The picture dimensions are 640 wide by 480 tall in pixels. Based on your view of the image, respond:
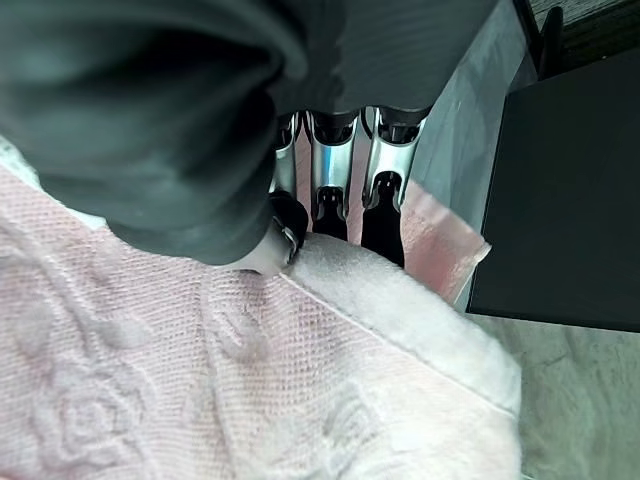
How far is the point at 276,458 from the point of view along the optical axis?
0.100 m

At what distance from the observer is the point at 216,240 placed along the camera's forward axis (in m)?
0.069

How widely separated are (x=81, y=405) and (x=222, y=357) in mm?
56

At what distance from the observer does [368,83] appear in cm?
8.6

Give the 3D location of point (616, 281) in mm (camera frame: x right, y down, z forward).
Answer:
(290, 25, 291)

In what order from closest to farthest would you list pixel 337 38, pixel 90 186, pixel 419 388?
pixel 90 186 → pixel 337 38 → pixel 419 388

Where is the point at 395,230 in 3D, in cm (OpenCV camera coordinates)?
(3.8, -1.0, 13.1)

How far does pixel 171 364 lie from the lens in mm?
111

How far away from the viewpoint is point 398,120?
10.6 cm

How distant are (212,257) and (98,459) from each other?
0.092 m

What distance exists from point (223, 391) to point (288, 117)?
9.8cm

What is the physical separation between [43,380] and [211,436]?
2.48 inches

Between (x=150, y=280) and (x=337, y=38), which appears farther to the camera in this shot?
(x=150, y=280)

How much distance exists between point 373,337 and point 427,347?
0.055ft

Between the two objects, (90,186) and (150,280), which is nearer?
(90,186)

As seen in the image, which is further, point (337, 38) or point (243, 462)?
point (243, 462)

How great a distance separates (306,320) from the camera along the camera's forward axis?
3.97 inches

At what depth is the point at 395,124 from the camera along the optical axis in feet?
0.358

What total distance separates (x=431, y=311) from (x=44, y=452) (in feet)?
0.455

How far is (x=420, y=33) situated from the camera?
6.8 centimetres

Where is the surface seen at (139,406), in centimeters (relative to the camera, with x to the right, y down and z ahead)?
(-5.8, 5.4, 11.2)

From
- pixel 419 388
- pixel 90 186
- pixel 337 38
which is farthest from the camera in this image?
pixel 419 388

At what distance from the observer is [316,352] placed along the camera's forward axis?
99mm
